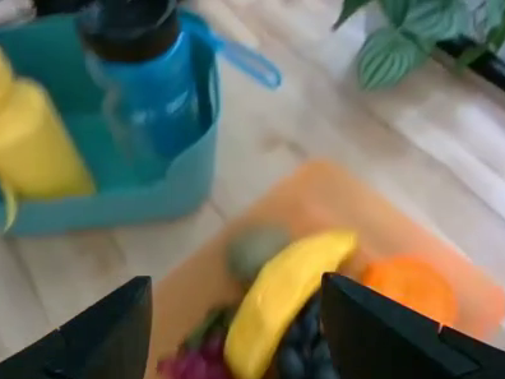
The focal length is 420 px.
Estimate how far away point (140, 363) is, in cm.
9.1
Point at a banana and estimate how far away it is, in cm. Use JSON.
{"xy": [288, 280], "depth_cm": 29.4}
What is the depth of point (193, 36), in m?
0.361
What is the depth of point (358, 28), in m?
0.532
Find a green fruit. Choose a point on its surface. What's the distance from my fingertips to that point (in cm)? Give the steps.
Where the fingertips would meet: pixel (246, 300), depth ≈ 10.9 cm
Green fruit: pixel (254, 246), depth ≈ 32.3 cm
Ahead = object depth - fingertip depth = 32.3 - 10.9 = 21.4 cm
Right of the fingertips ≈ 2.7 cm
Down from the fingertips ≈ -0.6 cm
Straight-line distance = √(ahead² + right² + down²) = √(21.4² + 2.7² + (-0.6)²) = 21.6 cm
